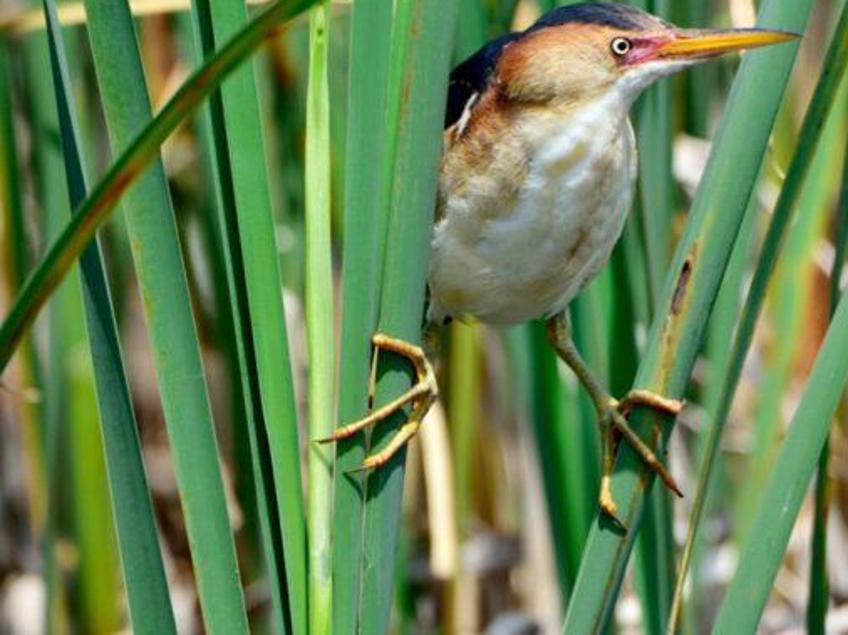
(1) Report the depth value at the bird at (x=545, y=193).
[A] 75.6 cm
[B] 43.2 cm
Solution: A
